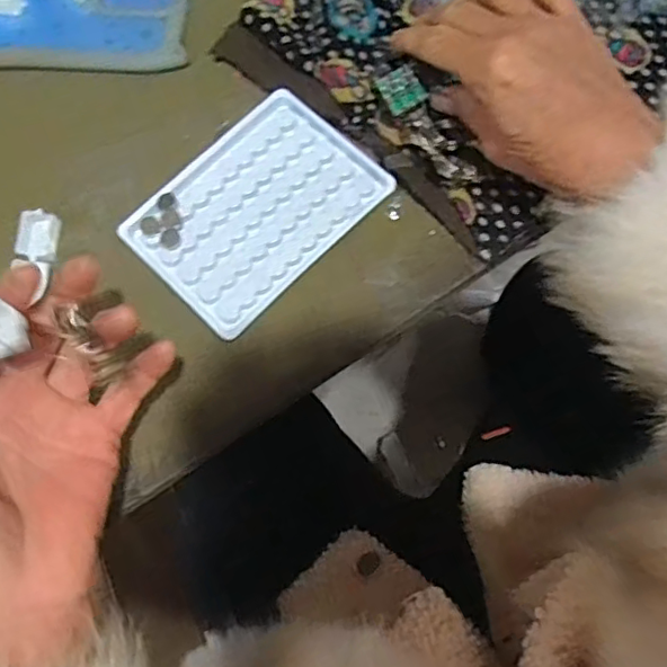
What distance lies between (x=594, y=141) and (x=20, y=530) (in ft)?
0.96

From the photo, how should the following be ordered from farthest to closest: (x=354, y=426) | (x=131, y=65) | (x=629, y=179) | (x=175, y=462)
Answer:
(x=354, y=426), (x=131, y=65), (x=175, y=462), (x=629, y=179)

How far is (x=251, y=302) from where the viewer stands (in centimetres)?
35.1

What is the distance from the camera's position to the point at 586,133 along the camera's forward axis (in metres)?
0.30

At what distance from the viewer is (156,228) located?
36.2 centimetres

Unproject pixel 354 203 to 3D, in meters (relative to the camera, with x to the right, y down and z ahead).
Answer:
(0.012, -0.074, 0.366)

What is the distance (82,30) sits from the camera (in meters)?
0.41

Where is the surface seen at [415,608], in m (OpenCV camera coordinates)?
(0.037, 0.124, 0.293)

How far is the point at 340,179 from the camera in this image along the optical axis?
37.2cm

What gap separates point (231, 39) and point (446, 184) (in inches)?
6.58

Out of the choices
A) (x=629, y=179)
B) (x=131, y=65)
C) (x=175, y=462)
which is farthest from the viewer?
(x=131, y=65)

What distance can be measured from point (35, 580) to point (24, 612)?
0.01 metres

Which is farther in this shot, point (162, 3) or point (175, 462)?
point (162, 3)

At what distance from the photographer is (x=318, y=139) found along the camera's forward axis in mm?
381

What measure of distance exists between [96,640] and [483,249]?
0.26 metres

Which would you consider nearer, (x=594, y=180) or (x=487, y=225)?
(x=594, y=180)

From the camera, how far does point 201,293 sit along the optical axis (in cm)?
35.4

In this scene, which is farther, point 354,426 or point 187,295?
point 354,426

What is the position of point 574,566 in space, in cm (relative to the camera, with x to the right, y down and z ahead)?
(11.0, 10.6, 29.5)

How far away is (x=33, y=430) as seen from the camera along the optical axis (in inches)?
10.88

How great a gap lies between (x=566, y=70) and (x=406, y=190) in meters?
0.10

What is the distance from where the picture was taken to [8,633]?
0.23 m

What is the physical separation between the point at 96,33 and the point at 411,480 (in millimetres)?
719
